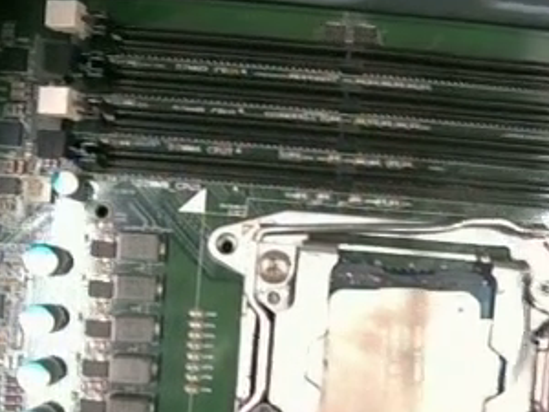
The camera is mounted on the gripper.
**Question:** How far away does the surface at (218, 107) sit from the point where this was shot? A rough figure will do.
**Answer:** 19 centimeters

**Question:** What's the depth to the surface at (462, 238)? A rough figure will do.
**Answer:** 19 centimeters

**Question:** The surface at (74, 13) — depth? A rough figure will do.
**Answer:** 18 centimeters

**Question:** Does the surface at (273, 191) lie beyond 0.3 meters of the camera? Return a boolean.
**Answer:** false

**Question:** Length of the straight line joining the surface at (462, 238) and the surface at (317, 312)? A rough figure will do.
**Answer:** 4 centimeters

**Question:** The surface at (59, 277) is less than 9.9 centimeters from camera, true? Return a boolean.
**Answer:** false

